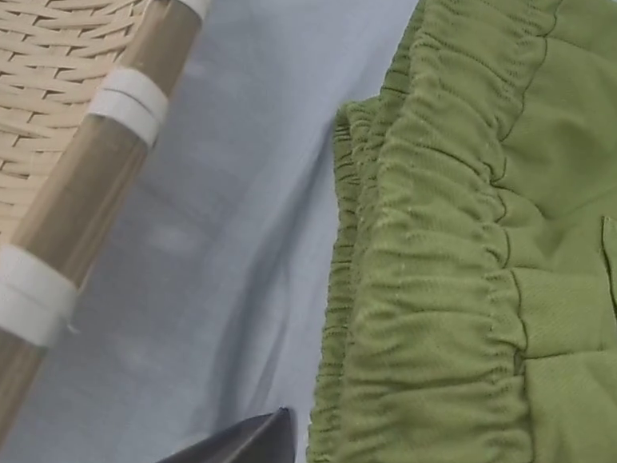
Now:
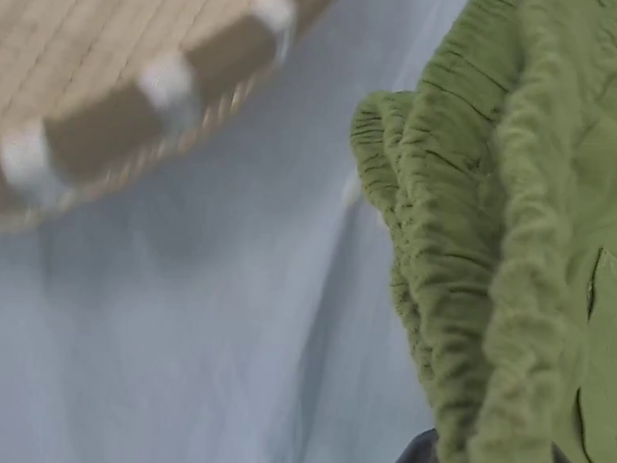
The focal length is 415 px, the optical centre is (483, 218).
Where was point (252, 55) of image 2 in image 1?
moved
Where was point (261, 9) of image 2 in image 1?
moved
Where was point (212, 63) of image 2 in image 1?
moved
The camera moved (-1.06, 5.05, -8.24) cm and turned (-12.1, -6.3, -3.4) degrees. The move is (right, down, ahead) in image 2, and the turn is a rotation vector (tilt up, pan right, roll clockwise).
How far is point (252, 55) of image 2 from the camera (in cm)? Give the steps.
Same point in image 1: it moved, so can't triangulate
Depth by eye: about 7.7 cm
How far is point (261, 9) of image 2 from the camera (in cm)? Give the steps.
Same point in image 1: it moved, so can't triangulate
Depth by eye: about 7.7 cm
